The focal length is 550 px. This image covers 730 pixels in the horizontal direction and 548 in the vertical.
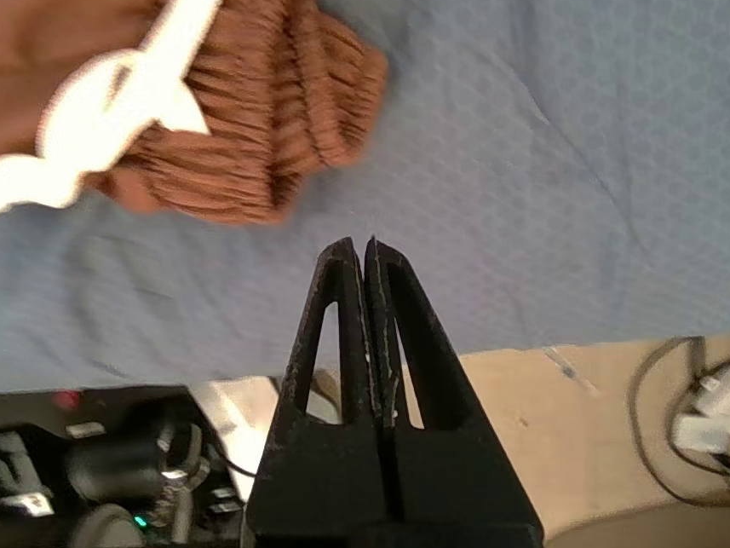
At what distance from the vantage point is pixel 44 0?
0.472 feet

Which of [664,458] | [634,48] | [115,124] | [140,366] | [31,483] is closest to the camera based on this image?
[115,124]

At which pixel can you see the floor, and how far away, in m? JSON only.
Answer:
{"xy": [583, 450], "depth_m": 0.964}

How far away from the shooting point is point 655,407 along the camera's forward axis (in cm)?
93.9

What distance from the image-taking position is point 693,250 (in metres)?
0.240

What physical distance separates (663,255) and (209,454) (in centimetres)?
59.8

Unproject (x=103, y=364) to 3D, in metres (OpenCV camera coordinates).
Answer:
(-0.125, 0.043, 0.251)

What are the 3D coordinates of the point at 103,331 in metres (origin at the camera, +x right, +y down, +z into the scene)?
(-0.119, 0.026, 0.239)

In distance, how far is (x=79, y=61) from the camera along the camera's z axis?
6.07 inches

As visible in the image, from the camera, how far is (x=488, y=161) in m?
0.213

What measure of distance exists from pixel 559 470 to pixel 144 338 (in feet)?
2.965

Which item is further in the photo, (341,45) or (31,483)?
(31,483)

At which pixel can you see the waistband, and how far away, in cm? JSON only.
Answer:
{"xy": [268, 112], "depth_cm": 15.4}

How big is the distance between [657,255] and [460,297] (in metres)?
0.082

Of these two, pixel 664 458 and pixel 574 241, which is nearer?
pixel 574 241

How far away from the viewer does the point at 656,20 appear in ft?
0.629

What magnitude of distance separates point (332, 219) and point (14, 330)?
0.155 metres

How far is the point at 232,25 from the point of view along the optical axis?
0.144m

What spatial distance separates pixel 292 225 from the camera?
22.0cm
